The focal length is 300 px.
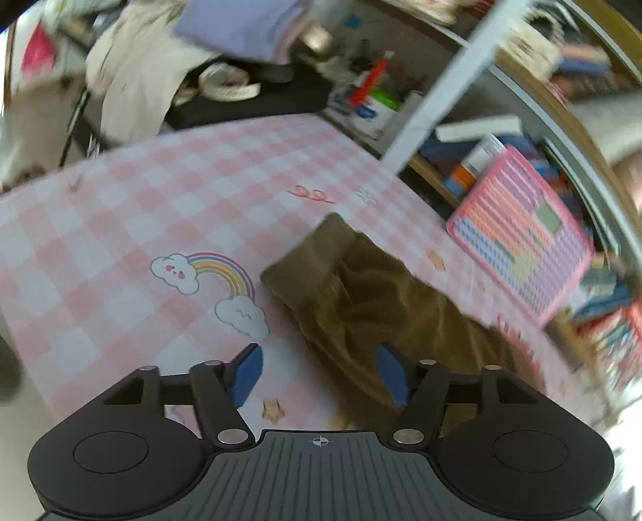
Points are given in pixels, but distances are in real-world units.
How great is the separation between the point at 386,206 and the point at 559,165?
14.65 inches

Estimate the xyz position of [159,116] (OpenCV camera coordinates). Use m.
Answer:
(-0.222, -0.219, 0.323)

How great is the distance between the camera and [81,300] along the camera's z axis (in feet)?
0.521

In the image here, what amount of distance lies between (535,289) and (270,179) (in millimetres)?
522

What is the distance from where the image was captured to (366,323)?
202 mm

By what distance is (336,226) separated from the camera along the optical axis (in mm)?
251

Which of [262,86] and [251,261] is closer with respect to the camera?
[251,261]

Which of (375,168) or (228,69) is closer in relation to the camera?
(228,69)

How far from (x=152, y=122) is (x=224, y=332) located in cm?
32.7

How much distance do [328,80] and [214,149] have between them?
0.356 metres

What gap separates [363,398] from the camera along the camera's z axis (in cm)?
19.1

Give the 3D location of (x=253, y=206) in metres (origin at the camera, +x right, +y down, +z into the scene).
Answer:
(-0.070, -0.072, 0.297)

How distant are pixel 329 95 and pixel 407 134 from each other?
0.644 feet

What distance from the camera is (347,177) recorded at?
0.434 metres

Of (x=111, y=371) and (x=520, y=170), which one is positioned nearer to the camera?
(x=111, y=371)

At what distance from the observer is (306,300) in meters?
0.202

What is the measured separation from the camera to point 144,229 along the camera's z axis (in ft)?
0.714

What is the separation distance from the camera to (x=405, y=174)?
0.581 meters

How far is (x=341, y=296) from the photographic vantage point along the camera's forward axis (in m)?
0.216

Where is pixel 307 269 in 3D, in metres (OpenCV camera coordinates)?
(-0.010, -0.005, 0.212)

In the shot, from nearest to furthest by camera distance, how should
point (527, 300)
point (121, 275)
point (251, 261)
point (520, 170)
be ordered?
1. point (121, 275)
2. point (251, 261)
3. point (520, 170)
4. point (527, 300)

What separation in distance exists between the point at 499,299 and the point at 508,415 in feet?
1.597

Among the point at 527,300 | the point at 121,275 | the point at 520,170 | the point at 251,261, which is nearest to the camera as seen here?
the point at 121,275
